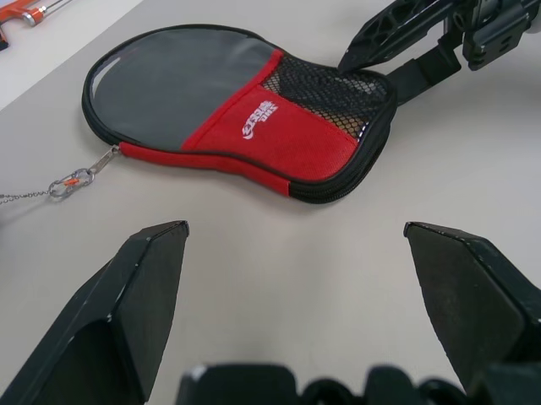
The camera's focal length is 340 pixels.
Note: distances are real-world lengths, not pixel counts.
**How much is the distance from the point at (253, 170) to the point at (480, 275)? Answer in a sentence.**
The segment joining the point at (253, 170) and the point at (480, 275) has a length of 6.5 in.

**Figure out whether the point at (373, 180) or the point at (237, 56) is nearer the camera. Answer in a sentence.**
Comparing the point at (237, 56) with the point at (373, 180), the nearer to the camera is the point at (373, 180).

**From this vantage point, how far off is the point at (373, 88)? Answer in a sentence.**
The z-distance from the camera to the point at (373, 88) is 9.7 in.

